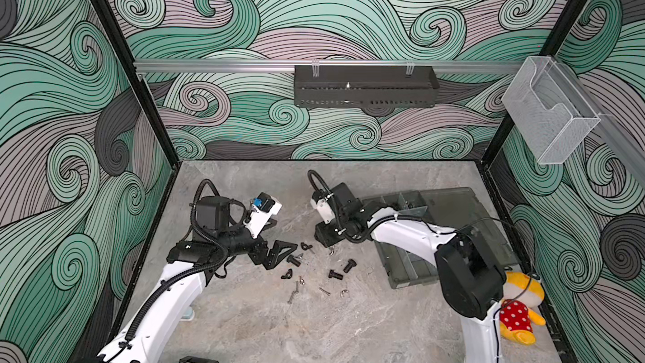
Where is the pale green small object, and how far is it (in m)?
(187, 316), 0.841 m
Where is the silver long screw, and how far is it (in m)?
(297, 283), 0.929 m
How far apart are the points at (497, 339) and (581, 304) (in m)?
0.438
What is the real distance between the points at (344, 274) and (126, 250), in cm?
64.8
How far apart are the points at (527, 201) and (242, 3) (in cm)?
103.2
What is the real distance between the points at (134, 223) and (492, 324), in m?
0.983
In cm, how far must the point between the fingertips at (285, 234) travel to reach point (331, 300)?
25.1
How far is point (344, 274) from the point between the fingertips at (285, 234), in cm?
25.8
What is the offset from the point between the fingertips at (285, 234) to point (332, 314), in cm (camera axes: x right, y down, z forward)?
11.6, 22.3, 8.5
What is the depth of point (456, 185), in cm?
117.2
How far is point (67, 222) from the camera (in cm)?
74.9
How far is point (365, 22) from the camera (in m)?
0.889
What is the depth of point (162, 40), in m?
0.925
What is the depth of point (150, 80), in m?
1.018
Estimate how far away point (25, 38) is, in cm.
63.8
